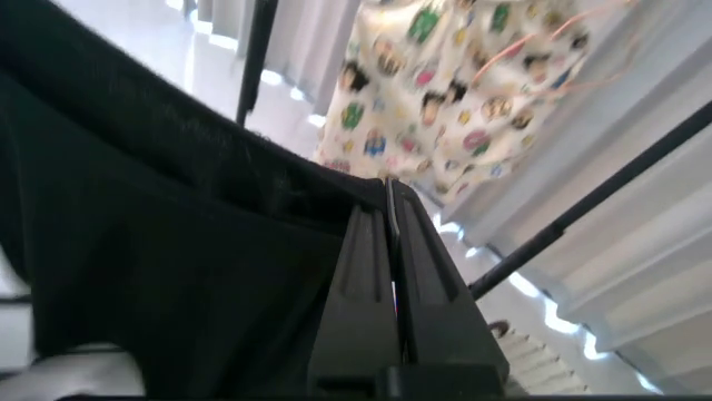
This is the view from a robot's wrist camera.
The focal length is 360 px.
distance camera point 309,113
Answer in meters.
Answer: around 1.695 meters
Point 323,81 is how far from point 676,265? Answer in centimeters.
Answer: around 142.8 centimeters
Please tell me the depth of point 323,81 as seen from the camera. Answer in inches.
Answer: around 63.3 inches
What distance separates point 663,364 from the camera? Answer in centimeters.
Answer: around 125.4 centimeters
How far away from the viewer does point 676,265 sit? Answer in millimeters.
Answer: around 1070 millimeters
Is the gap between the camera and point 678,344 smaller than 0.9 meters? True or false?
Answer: false
